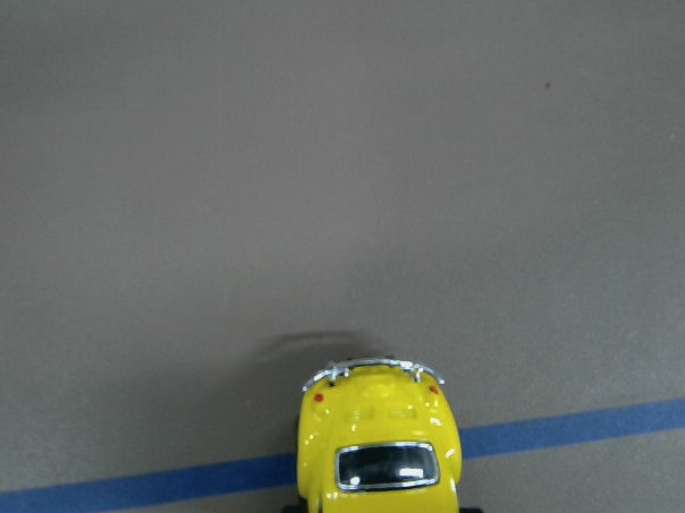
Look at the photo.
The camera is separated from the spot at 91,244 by 16 centimetres.
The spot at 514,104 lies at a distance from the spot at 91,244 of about 14 centimetres.
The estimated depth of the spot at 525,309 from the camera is 18 centimetres.
